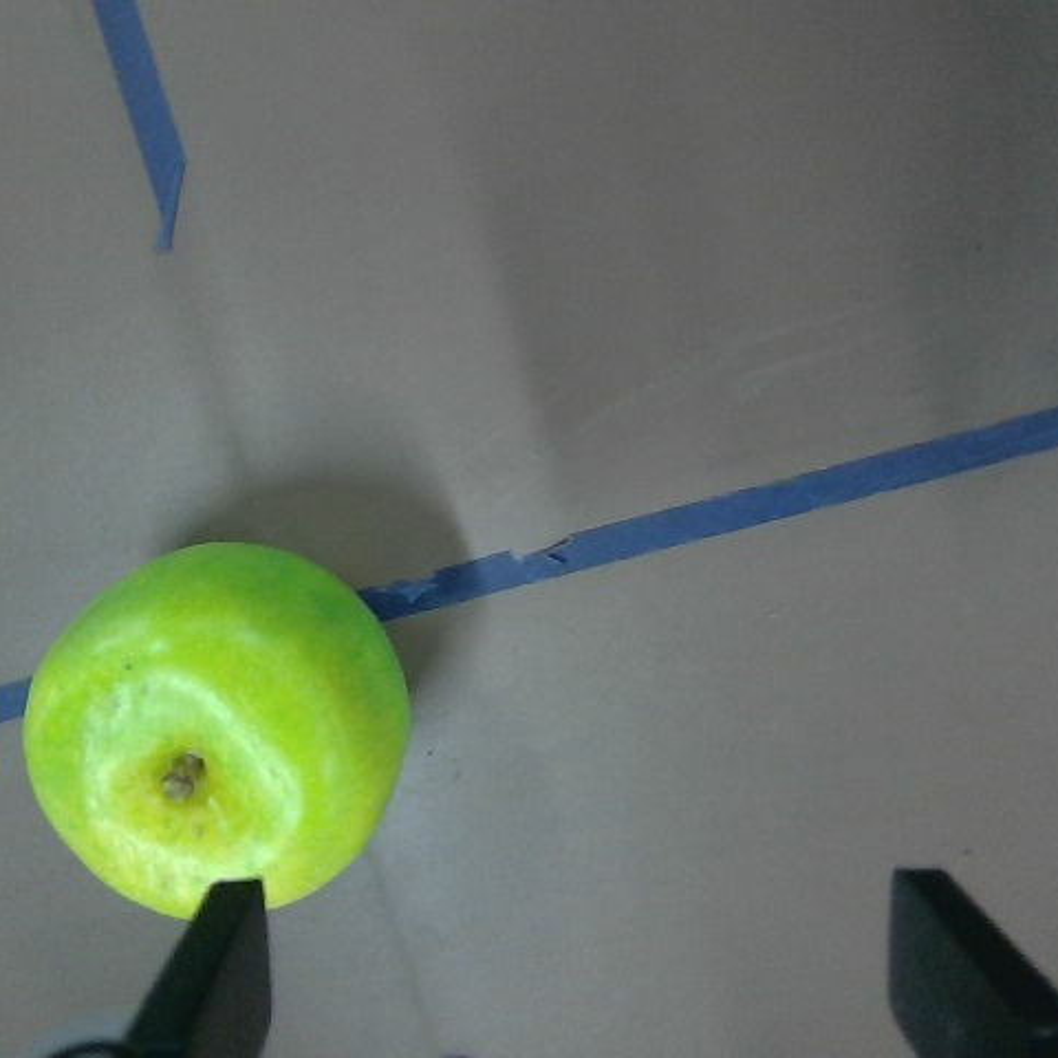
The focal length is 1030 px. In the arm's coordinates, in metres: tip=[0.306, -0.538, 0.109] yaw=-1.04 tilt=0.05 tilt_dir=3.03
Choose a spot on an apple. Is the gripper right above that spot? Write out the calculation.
Apple: at (214, 728)
Going straight down, the gripper lands at: (555, 685)
Gap right in the image: about -0.071 m
Gap up in the image: about 0.010 m, ignoring height (the point only appears below the landing spot because of the viewpoint)
Image right, in the arm's axes = (cos(yaw), sin(yaw)) = (cos(-1.04), sin(-1.04)) = (0.506, -0.862)
Image up, in the arm's axes = (-sin(yaw), cos(yaw)) = (0.862, 0.506)
Move = gap right * image right + gap up * image up = -0.071 * (0.506, -0.862) + 0.010 * (0.862, 0.506) = (-0.027, 0.066) m
Target = tip + move = (0.306, -0.538) + (-0.027, 0.066) = (0.279, -0.472) m
Length of the move = sqrt((-0.027)^2 + 0.066^2) = 0.071 m
Lined up (within 0.02 m)? 0.071 >= 0.02, so no
